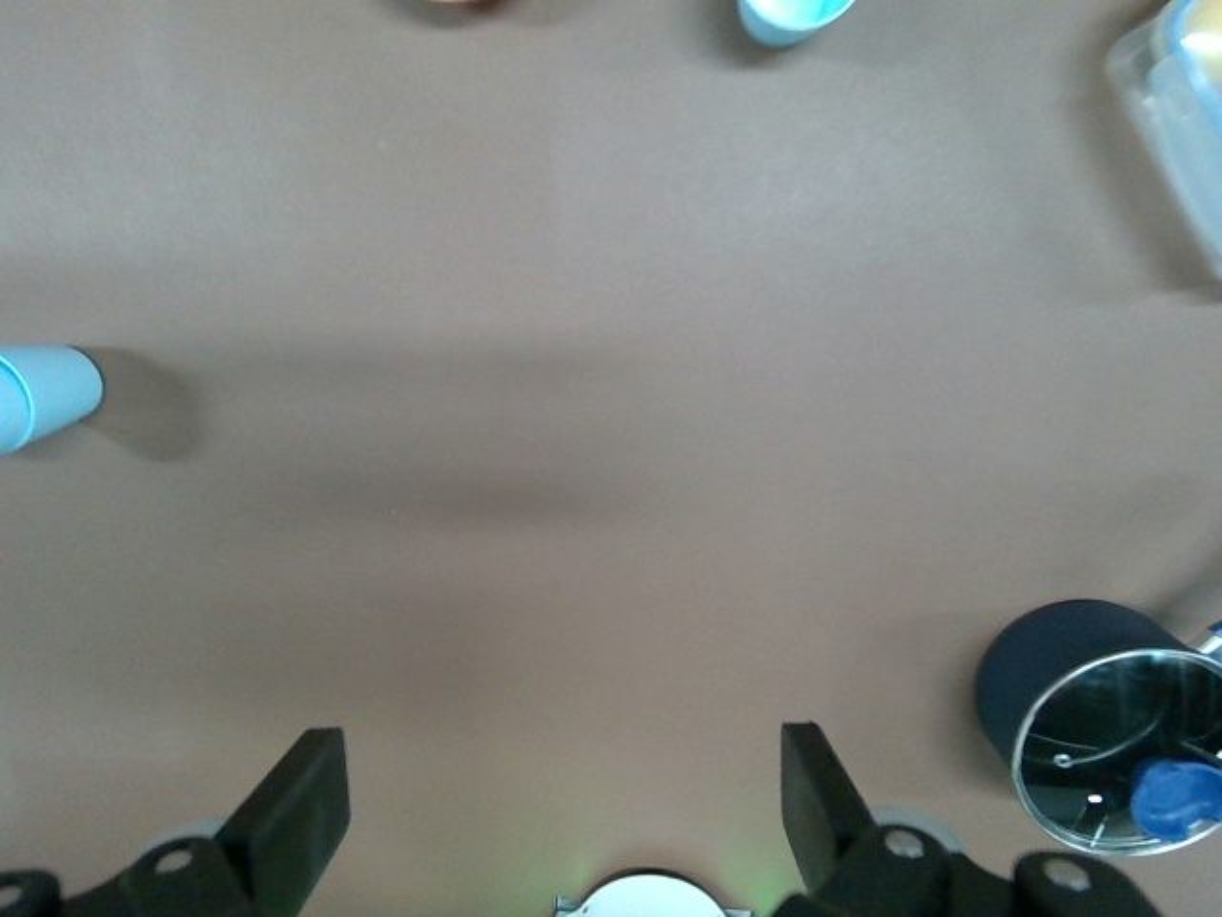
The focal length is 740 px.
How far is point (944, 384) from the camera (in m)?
0.540
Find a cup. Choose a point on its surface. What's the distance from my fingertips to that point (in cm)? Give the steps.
Where the fingertips would meet: pixel (567, 730), depth ≈ 16.4 cm
Cup: pixel (48, 383), depth ≈ 51.0 cm
Forward = object depth - fingertip depth = 51.0 - 16.4 = 34.6 cm
Right of the fingertips ≈ -38.5 cm
Down from the fingertips ≈ -11.4 cm
Distance = √(forward² + right² + down²) = √(34.6² + (-38.5)² + (-11.4)²) = 53.0 cm
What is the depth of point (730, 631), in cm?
60.4
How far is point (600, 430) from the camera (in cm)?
56.5
